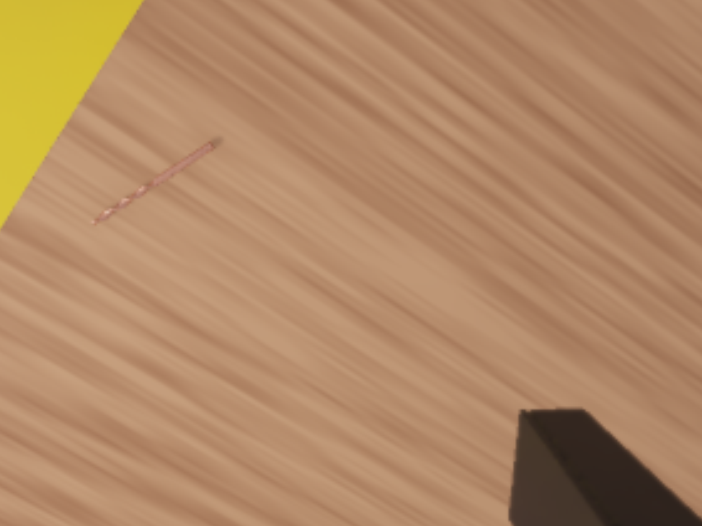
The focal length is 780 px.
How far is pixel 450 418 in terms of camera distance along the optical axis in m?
0.320

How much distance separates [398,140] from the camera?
28.2 cm

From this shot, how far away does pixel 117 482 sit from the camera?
1.006 feet

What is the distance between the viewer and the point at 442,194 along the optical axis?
291mm

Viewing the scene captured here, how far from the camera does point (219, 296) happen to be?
0.289m

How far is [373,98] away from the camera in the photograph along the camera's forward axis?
0.276 meters

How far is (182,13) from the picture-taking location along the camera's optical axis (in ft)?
0.841

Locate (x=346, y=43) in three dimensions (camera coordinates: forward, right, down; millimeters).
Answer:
(269, -3, -75)

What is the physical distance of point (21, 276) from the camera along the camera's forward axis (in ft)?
0.900

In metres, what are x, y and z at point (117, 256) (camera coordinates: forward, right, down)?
(0.278, -0.087, -0.002)

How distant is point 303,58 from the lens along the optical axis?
10.54 inches
